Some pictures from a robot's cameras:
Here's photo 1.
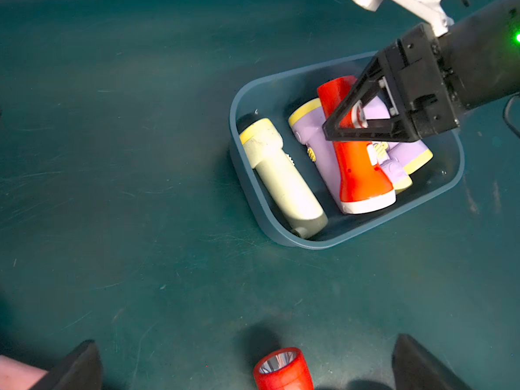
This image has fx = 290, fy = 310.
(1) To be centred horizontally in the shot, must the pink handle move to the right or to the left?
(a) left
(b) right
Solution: (b)
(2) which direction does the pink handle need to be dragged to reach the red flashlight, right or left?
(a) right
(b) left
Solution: (a)
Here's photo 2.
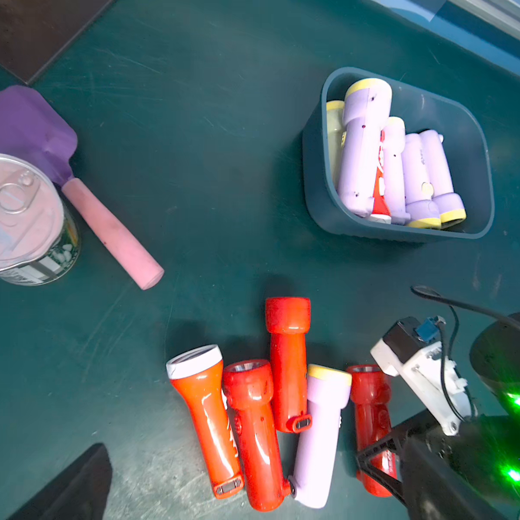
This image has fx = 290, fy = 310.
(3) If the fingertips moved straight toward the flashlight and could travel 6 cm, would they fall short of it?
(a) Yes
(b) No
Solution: (a)
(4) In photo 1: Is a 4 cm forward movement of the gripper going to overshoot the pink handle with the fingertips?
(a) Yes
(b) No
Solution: (b)
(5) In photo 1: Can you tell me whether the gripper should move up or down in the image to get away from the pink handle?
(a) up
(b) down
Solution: (a)
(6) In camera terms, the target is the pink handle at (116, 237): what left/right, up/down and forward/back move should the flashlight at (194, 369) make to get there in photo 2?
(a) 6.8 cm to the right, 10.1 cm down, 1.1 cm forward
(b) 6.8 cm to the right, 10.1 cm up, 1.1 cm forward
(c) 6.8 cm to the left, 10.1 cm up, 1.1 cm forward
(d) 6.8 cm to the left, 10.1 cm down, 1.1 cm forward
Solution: (c)
